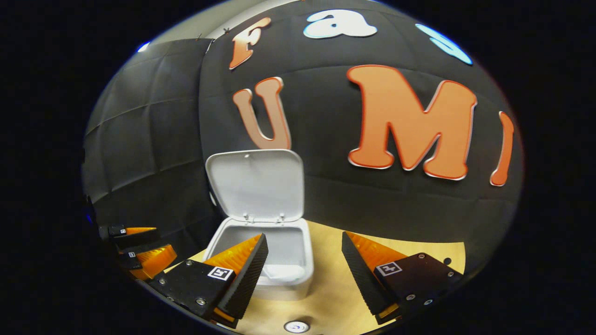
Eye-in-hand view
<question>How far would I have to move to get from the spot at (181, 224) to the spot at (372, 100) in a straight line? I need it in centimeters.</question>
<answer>Looks like 106.2 cm.</answer>
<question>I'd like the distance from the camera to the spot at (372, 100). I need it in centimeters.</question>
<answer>Maybe 29.0 cm.</answer>
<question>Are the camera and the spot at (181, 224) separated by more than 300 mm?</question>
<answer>Yep</answer>
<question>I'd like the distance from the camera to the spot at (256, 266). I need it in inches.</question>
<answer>Approximately 3.9 in.</answer>
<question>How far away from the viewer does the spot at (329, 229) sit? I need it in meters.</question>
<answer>Its depth is about 0.618 m.</answer>
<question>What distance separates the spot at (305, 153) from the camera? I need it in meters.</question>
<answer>The camera is 0.481 m from the spot at (305, 153).</answer>
